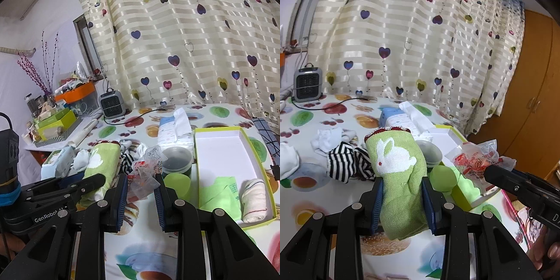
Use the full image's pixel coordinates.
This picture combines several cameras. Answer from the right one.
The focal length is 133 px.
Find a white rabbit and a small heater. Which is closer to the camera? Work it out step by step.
White rabbit: at (395, 160), depth ≈ 12.1 cm
Small heater: at (307, 83), depth ≈ 35.8 cm
Comparison: 12.1 < 35.8
Closer: white rabbit
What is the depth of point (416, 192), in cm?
10.6
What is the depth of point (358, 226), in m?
0.064
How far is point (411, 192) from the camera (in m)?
0.107
